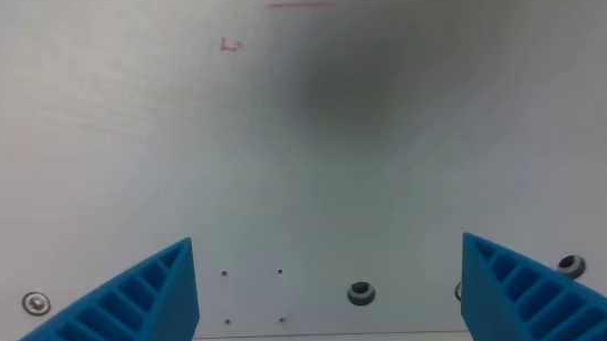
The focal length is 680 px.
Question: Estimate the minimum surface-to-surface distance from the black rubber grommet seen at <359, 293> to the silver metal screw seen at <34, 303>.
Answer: 19.4 cm

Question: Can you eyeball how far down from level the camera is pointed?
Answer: 71°

